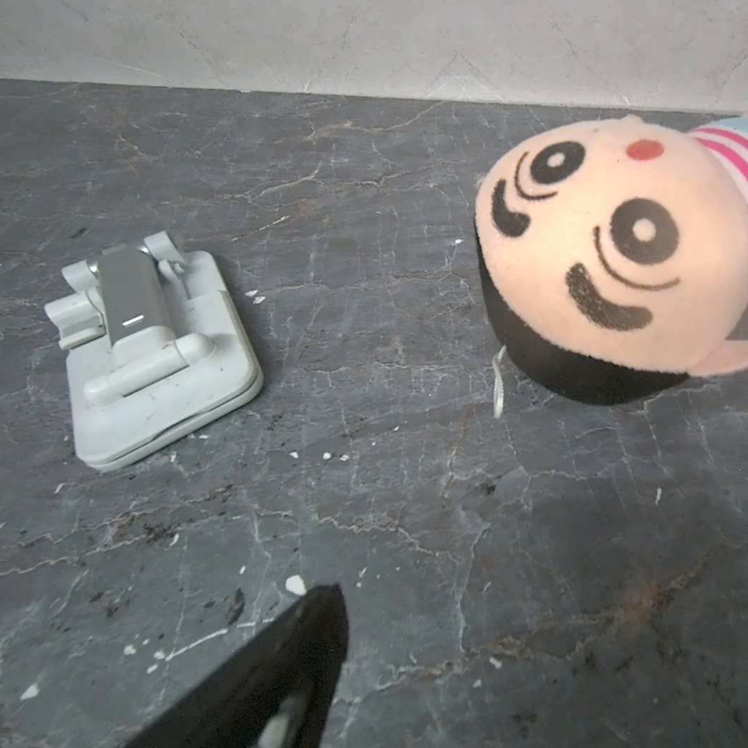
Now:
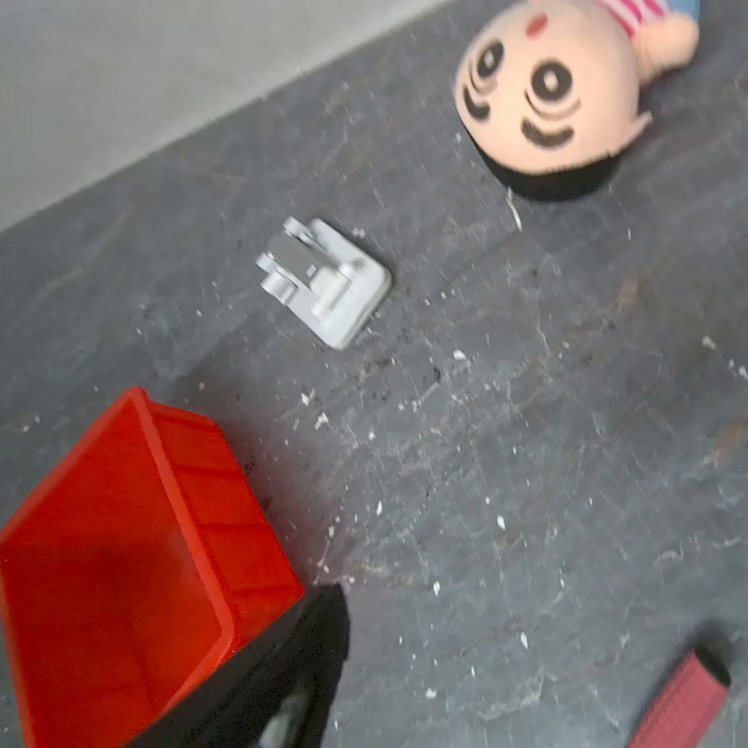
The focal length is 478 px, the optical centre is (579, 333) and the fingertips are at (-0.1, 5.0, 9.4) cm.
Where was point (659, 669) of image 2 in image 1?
out of view
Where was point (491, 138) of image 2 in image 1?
[512, 266]
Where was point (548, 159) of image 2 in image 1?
[590, 337]
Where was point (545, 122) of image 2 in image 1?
[610, 283]
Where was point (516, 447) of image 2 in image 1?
out of view
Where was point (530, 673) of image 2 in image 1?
out of view
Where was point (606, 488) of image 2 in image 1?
out of view
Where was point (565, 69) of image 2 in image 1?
[671, 225]
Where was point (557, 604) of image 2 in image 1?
out of view
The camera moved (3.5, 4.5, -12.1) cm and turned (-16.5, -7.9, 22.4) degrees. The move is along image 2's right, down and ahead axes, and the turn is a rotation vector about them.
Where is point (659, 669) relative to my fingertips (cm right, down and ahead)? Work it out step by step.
Match in image 1: out of view, so can't triangulate
Depth ≈ 22.8 cm
Right of the camera ≈ 3.8 cm
Down from the camera ≈ 15.1 cm
From the fingertips = (right, down, depth) − fingertips = (3.8, 15.1, 22.8) − (-0.1, 5.0, 9.4) = (3.9, 10.1, 13.4) cm
Would the fingertips close on that exact spot? no
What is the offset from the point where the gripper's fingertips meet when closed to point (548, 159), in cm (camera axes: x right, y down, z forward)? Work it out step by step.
Match in image 1: (590, 337)
Lens distortion: small
With the camera's turn undone = (590, 337) rotated by (16.5, 7.9, -22.4) degrees = (630, 180)
Disparity in x = 630 − 548 = 82 px
Pixels from centre = 630 − 579 = 51 px
Depth = (focal length × move right − pixels from centre × move ahead) / disparity = (478 × 3.5 − 51 × (-12.1)) / 82 = (1673 − (-617.1)) / 82 = 2290.1 / 82 = 27.9 cm
Right of the camera ≈ -1.8 cm
Down from the camera ≈ -9.5 cm
From the fingertips = (right, down, depth) − fingertips = (-1.8, -9.5, 27.9) − (-0.1, 5.0, 9.4) = (-1.7, -14.5, 18.5) cm
Would the fingertips close on that exact spot? no
